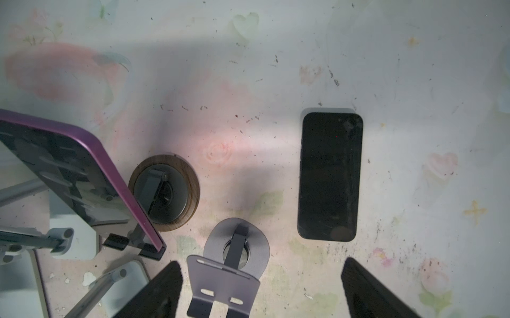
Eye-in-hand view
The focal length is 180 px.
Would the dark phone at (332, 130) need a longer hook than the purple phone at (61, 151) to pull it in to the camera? Yes.
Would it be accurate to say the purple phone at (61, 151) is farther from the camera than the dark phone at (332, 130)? No.
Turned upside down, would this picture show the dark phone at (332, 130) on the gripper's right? No.
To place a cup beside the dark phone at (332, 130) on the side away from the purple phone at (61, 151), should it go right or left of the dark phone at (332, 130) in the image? Right.
